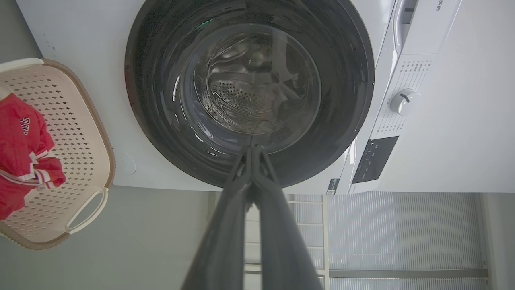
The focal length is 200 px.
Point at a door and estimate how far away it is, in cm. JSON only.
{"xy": [161, 133], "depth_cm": 46.2}
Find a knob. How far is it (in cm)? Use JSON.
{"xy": [403, 102], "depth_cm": 42.6}
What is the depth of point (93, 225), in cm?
59.3
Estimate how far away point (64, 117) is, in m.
0.422
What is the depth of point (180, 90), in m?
0.454
